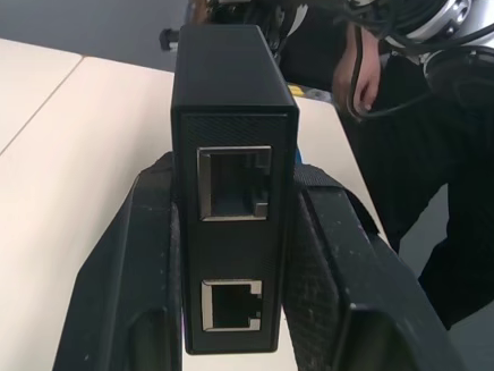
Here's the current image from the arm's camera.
Tip to tip, the small black box located at 235,112 measures about 3.0 inches.
A grasp on the small black box located at 235,112 requires a jaw opening of about 0.8 inches.
The distance from the camera to the small black box located at 235,112 is 2.9 inches.
